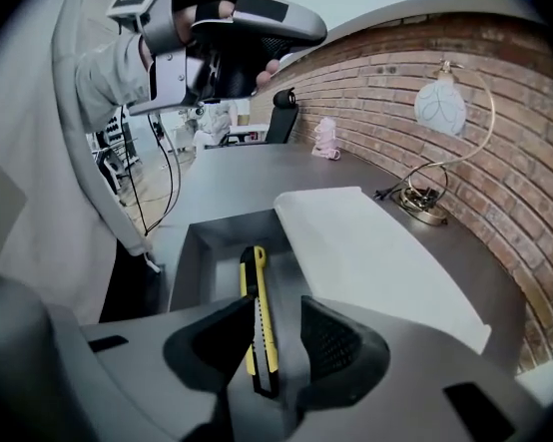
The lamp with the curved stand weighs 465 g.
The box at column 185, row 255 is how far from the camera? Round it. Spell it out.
Sixteen centimetres
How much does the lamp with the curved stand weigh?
465 g
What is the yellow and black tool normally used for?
Cutting things
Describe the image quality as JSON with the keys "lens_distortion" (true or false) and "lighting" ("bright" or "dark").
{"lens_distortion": true, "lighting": "bright"}
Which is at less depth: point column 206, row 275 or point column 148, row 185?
Point column 206, row 275
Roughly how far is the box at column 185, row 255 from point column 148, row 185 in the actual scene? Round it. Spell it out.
Two hundred eighty-five centimetres
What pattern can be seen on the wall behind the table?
The wall has a pattern of reddish-brown bricks with lighter mortar lines.
